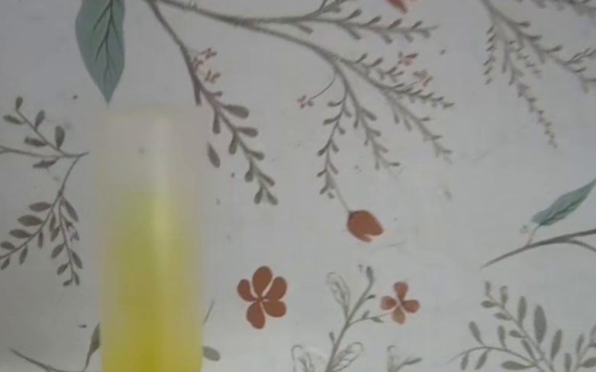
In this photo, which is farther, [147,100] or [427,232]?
[427,232]

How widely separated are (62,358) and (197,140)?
2.92 inches

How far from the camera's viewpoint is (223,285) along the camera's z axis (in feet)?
0.512

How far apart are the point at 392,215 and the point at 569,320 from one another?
0.233ft

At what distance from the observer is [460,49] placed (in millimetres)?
195

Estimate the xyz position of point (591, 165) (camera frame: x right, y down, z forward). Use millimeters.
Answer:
(94, -4, 208)

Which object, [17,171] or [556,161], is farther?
[556,161]

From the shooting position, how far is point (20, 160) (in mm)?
138

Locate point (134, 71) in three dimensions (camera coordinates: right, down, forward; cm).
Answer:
(-5.0, -3.3, 15.4)

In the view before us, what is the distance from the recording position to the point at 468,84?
0.195 meters

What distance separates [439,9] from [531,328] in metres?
0.103

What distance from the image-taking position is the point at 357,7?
18.3 cm

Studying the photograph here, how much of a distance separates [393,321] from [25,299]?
0.116 meters

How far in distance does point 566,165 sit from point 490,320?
0.056 m

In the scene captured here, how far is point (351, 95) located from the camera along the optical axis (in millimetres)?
179

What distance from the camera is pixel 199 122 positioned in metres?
0.159

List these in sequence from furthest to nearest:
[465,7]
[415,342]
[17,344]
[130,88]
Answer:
[465,7] > [415,342] > [130,88] > [17,344]

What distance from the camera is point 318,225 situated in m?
0.170

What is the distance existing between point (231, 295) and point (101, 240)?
0.142 feet

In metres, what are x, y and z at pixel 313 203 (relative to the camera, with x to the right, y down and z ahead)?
(0.003, 0.006, 0.170)

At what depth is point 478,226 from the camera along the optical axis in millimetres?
190

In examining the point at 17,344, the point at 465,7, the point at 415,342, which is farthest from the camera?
the point at 465,7

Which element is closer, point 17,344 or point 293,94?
point 17,344
